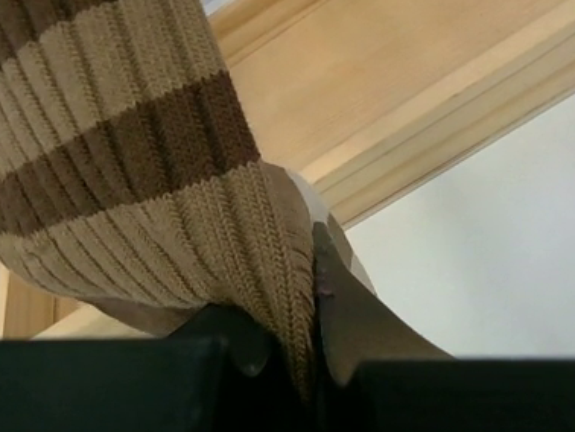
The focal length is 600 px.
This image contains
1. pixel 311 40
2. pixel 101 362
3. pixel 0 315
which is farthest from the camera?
pixel 311 40

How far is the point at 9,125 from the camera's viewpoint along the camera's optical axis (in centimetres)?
9.3

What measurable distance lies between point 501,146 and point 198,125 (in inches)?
11.97

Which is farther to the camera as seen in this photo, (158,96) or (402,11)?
(402,11)

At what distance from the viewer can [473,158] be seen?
0.351 meters

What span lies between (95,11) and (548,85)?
12.16 inches

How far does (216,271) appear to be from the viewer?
0.274ft

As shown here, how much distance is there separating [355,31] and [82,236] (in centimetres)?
40.6

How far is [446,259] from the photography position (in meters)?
0.330

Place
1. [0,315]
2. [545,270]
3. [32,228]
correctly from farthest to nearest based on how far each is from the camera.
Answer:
[0,315], [545,270], [32,228]

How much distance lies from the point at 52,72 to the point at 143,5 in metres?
0.018

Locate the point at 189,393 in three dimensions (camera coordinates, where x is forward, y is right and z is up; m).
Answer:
(0.036, -0.006, -0.010)

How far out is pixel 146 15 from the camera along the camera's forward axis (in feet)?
0.242

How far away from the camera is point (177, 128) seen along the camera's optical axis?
0.077 m

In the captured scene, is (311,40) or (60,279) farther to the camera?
(311,40)

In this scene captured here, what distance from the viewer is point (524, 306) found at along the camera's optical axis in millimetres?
295

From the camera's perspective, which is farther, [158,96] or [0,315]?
[0,315]

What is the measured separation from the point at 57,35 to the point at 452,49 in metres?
0.361

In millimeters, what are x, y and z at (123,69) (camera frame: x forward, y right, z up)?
(76, -21, 19)

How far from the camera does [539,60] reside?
312mm

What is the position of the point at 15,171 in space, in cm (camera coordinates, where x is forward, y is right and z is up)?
(9.8, -4.5, 0.7)

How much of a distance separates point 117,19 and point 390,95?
35.1 centimetres

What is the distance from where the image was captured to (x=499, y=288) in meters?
0.306
